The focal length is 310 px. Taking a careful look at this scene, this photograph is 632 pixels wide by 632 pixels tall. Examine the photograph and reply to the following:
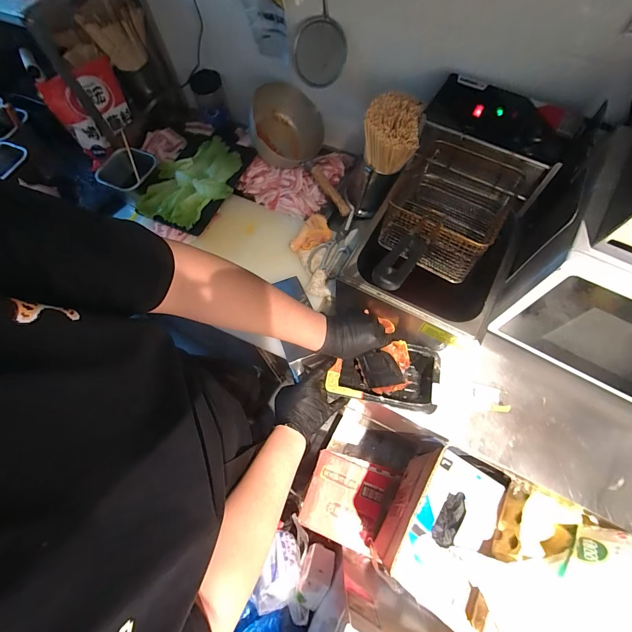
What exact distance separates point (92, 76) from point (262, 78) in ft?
1.374

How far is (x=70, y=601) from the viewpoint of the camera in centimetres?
18.7

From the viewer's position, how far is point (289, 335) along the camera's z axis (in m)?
0.464

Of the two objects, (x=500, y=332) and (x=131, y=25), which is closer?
(x=500, y=332)

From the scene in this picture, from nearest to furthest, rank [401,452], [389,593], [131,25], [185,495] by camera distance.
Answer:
[185,495], [131,25], [389,593], [401,452]

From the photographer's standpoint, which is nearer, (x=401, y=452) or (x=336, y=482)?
(x=336, y=482)

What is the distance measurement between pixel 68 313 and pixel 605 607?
0.802 metres

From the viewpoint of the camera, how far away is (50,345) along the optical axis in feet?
0.694

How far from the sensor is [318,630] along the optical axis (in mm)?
803

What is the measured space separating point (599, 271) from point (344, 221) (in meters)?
0.517

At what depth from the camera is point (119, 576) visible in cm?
21.7

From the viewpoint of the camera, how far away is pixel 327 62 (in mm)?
671

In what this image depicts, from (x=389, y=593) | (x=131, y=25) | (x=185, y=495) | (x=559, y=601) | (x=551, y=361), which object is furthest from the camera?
(x=389, y=593)

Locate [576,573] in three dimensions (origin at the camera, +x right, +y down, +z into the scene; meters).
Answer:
(0.421, 0.417, 0.509)

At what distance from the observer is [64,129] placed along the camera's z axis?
97.5 cm

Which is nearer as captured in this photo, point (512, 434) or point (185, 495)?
point (185, 495)

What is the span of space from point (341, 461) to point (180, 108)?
118.5 cm

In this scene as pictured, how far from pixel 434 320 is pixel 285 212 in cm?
47.9

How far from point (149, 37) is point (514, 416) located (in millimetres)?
1274

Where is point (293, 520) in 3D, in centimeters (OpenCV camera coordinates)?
(-7.3, 64.8, 99.6)

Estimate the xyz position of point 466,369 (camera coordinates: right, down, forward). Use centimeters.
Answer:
(31.8, 11.4, 66.6)

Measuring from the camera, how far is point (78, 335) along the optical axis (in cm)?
23.0

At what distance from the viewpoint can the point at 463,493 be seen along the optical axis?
64.8 cm
